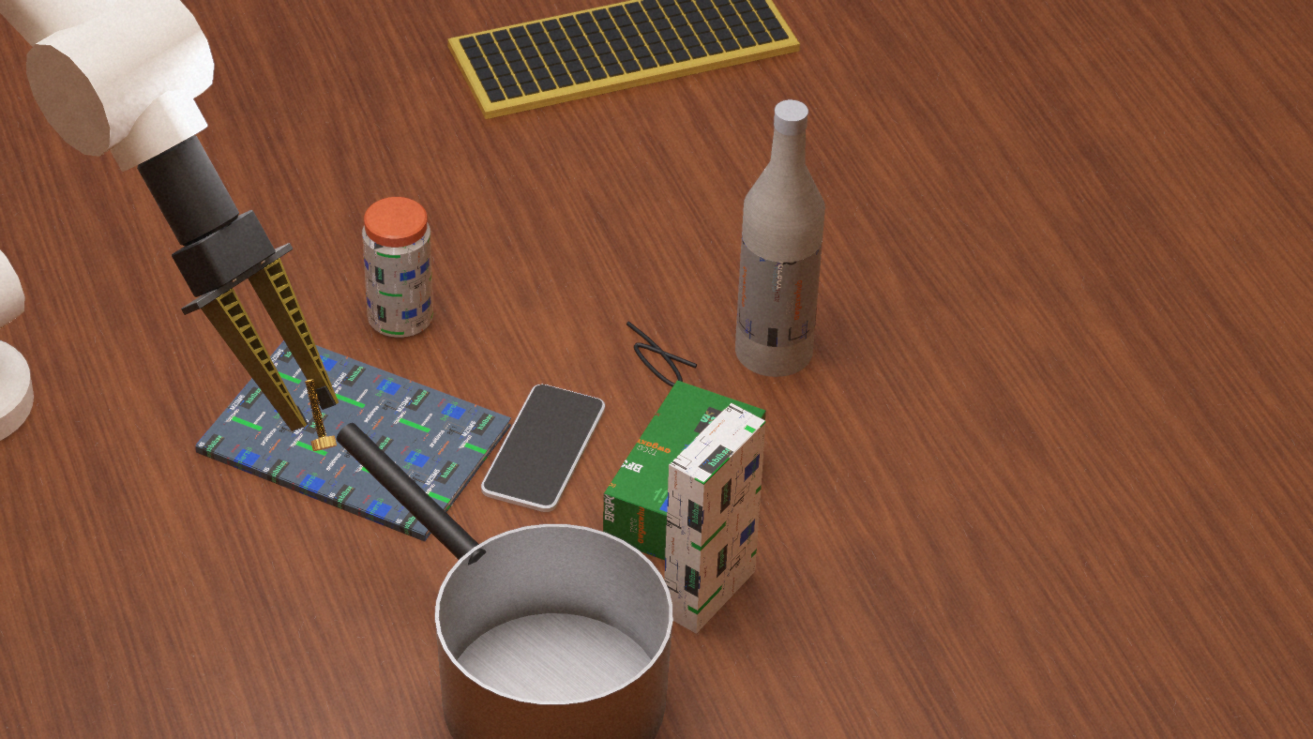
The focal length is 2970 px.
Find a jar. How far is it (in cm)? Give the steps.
Position in the image: (398, 267)
Edges: (394, 197), (401, 336)
Apparent size = sqrt((401 - 394)**2 + (336 - 197)**2) = 139 px
Real size ~ 14.1 cm
Depth = focal length * real size / apparent size = 2970 * 14.1 / 139 = 301.3 cm
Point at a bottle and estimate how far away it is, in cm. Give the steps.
Position in the image: (780, 255)
Edges: (742, 235), (821, 241)
Apparent size = sqrt((821 - 742)**2 + (241 - 235)**2) = 79 px
Real size ~ 7.4 cm
Depth = focal length * real size / apparent size = 2970 * 7.4 / 79 = 278.2 cm
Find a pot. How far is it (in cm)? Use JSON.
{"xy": [540, 625], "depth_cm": 263.4}
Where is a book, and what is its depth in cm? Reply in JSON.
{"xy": [384, 412], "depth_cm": 280.9}
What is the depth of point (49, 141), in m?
3.09
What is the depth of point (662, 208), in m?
3.04
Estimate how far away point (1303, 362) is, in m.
2.90
